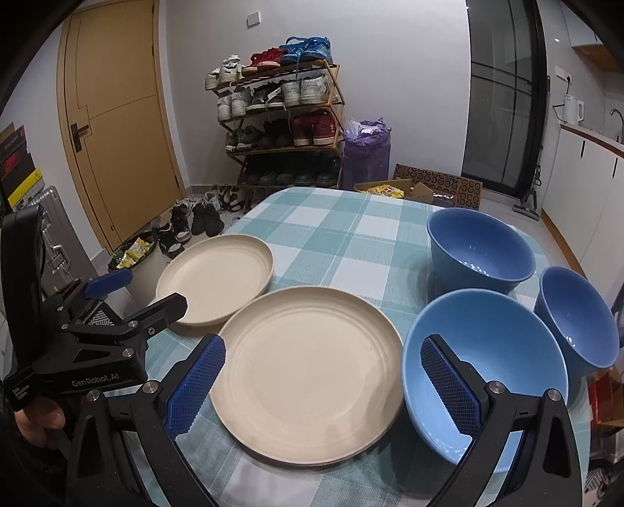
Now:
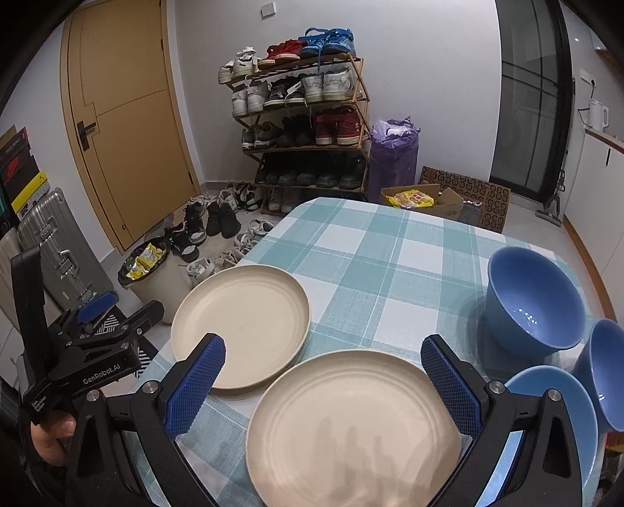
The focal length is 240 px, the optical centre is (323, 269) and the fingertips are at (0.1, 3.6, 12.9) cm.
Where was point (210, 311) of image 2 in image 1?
[188, 276]
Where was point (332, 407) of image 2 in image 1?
[290, 338]
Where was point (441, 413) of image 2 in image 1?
[390, 344]
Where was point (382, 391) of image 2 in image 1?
[335, 325]
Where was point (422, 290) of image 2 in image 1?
[375, 252]
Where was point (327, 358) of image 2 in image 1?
[285, 294]
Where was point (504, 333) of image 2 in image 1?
[453, 280]
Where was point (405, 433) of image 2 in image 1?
[357, 361]
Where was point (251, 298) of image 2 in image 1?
[225, 261]
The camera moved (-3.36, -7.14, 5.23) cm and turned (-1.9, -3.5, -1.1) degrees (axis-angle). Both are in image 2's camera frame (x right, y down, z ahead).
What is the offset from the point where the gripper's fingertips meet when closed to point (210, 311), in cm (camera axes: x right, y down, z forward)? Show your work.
Match in image 1: (188, 276)
Lens distortion: too large to triangulate
Estimated depth ≈ 32.1 cm
Right of the camera ≈ -16.6 cm
Down from the camera ≈ 6.2 cm
Offset = (right, down, depth) - fingertips = (-16.6, 6.2, 32.1) - (0.1, 3.6, 12.9) = (-16.7, 2.6, 19.2) cm
Would closing now pinch that exact spot? no
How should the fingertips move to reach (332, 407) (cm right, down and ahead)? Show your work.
Match in image 1: (290, 338)
Lens distortion: too large to triangulate
Estimated depth ≈ 21.6 cm
Right of the camera ≈ 1.0 cm
Down from the camera ≈ 14.0 cm
Offset = (right, down, depth) - fingertips = (1.0, 14.0, 21.6) - (0.1, 3.6, 12.9) = (0.9, 10.4, 8.7) cm
Would closing now pinch that exact spot? no
